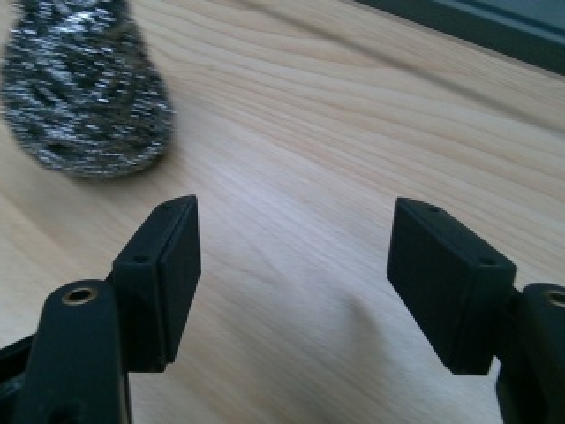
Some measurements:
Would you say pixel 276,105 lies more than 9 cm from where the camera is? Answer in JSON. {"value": true}
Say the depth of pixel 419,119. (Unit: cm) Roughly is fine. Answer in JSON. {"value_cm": 17}
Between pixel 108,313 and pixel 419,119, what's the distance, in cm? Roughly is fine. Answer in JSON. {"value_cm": 15}
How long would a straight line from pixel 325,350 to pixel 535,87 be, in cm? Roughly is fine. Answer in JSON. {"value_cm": 15}
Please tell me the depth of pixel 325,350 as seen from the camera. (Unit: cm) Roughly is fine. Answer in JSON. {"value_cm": 11}
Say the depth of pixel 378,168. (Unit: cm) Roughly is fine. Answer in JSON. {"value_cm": 15}
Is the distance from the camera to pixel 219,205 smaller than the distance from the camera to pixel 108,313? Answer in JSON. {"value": false}
